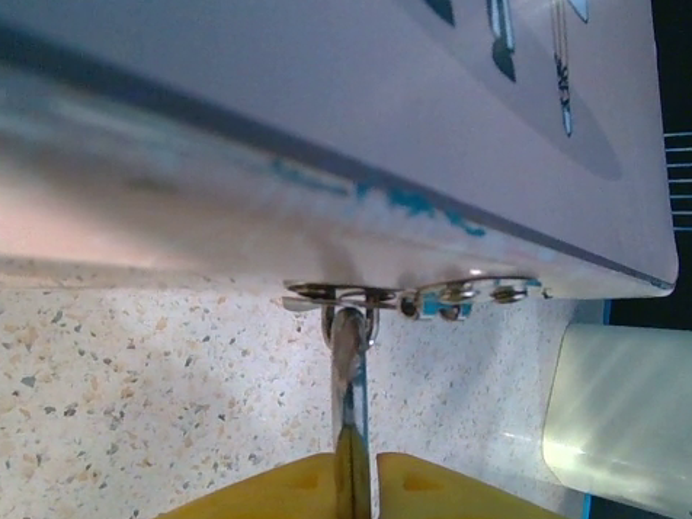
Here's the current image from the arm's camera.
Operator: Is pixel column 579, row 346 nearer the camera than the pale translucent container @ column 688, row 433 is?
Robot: no
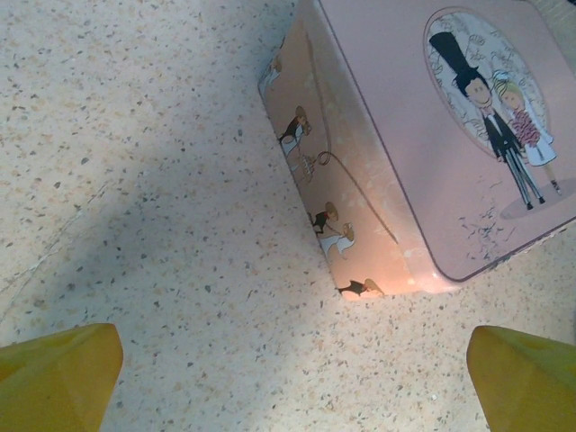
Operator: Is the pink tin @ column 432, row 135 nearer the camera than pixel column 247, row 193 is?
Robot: yes
